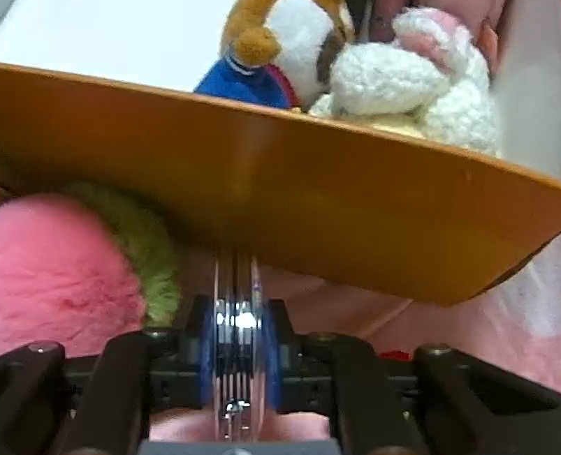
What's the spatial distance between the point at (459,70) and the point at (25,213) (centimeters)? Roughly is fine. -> 16cm
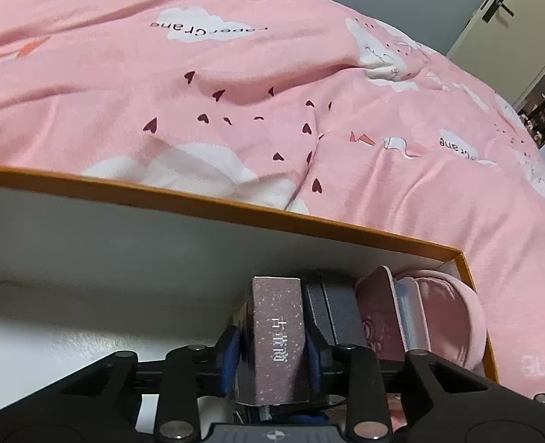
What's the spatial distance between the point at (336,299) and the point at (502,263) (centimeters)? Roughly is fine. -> 18cm
